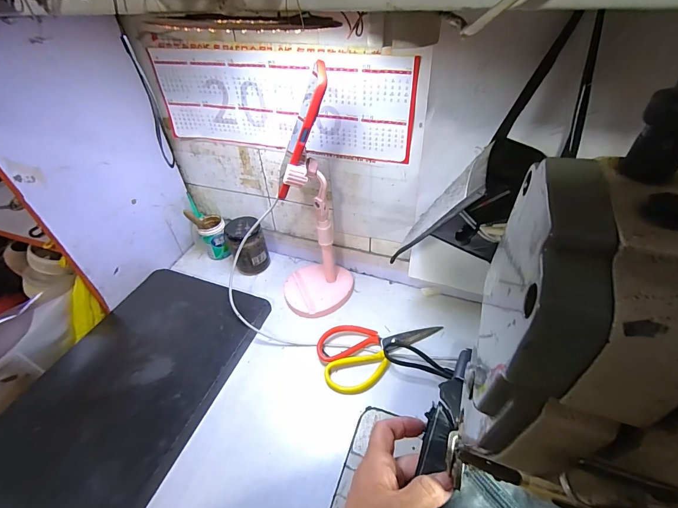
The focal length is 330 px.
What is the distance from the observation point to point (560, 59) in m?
0.352

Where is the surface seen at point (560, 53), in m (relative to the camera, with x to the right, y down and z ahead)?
(0.228, -0.207, 0.350)

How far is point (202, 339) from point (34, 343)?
261 millimetres

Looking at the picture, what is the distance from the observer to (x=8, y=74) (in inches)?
15.40

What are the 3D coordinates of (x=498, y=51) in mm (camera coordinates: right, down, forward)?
(168, -214, 356)

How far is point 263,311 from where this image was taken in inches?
22.52

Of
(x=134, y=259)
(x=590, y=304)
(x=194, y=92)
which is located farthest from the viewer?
(x=134, y=259)

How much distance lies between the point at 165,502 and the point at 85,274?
367 mm

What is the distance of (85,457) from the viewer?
416 millimetres

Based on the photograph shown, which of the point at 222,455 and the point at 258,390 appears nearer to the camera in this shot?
the point at 222,455

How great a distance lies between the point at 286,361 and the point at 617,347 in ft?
1.641

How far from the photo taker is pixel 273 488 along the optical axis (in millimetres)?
407

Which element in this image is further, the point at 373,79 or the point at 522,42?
the point at 373,79

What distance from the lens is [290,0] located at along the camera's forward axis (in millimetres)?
242

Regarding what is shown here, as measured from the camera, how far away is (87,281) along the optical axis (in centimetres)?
55.6

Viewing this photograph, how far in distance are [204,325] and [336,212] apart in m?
0.296

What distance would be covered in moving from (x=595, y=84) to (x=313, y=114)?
321 mm

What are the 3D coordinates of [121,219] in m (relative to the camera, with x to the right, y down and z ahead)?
(-0.375, -0.060, 0.573)

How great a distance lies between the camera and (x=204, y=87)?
0.534 m

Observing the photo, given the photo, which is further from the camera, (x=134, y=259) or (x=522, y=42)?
(x=134, y=259)

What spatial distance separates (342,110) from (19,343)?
59.1 cm

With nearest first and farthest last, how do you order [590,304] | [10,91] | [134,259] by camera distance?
[590,304], [10,91], [134,259]

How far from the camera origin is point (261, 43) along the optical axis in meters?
0.462
